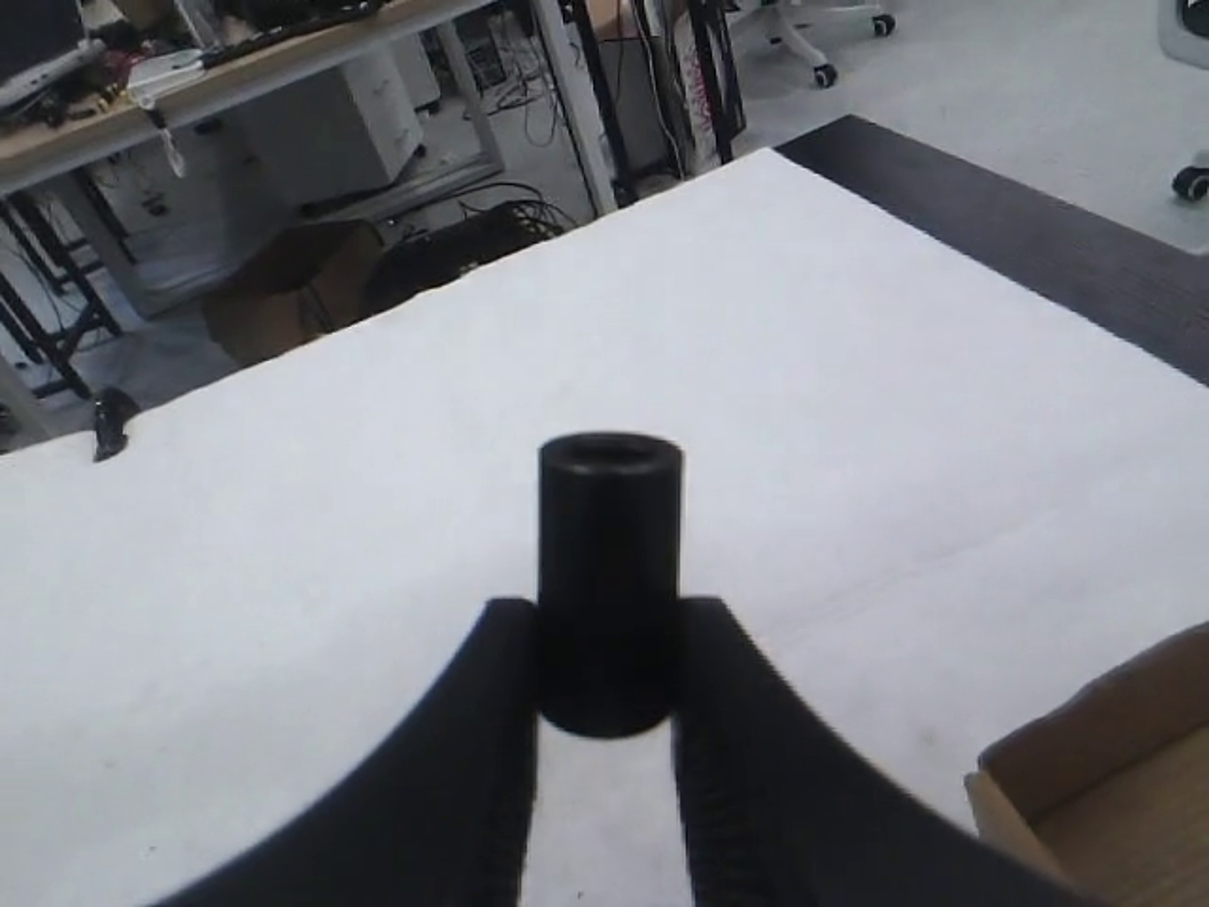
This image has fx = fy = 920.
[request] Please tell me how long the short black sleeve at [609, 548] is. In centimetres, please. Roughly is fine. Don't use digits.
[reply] four centimetres
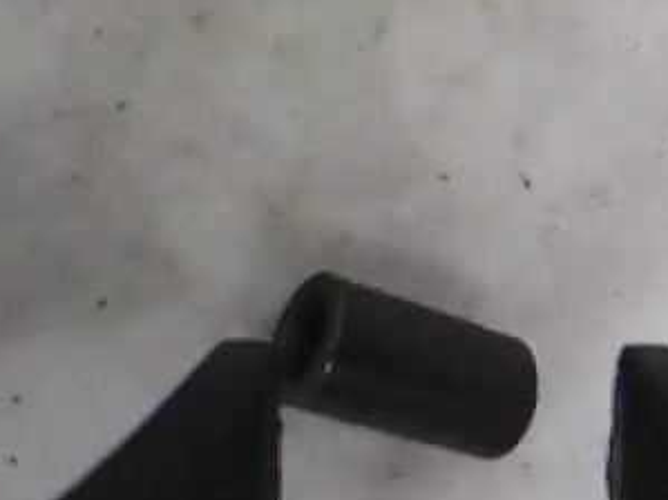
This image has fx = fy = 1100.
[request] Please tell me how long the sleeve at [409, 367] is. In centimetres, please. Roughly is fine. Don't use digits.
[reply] four centimetres
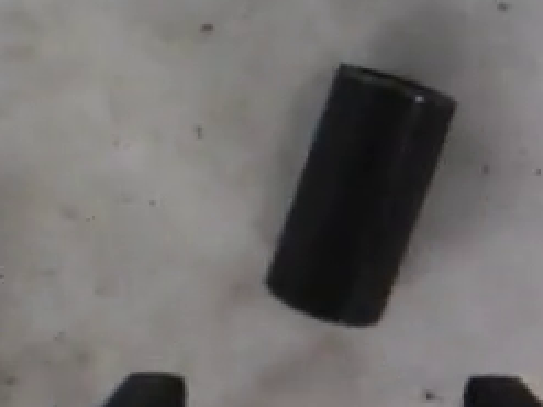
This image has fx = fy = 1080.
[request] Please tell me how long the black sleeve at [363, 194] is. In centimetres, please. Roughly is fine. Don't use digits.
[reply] three centimetres
